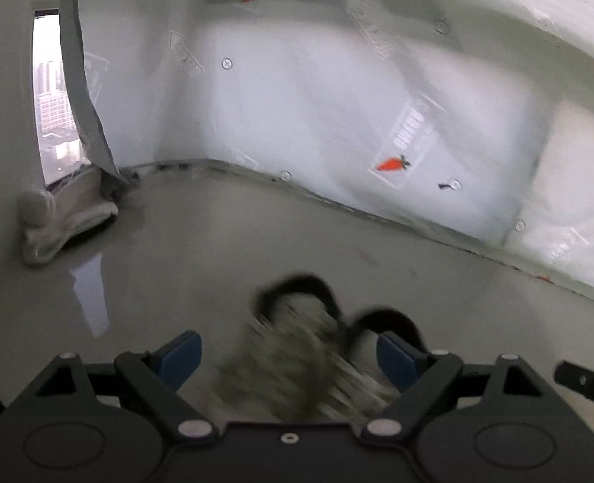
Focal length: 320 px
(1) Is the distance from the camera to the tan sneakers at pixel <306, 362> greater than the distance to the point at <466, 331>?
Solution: No
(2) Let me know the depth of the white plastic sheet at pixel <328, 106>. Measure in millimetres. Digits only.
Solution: 643
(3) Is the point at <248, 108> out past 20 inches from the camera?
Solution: Yes
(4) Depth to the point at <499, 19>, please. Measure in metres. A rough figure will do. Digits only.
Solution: 0.42
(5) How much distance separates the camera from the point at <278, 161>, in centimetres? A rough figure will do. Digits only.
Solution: 75
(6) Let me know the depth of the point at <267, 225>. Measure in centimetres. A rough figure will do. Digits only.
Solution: 60
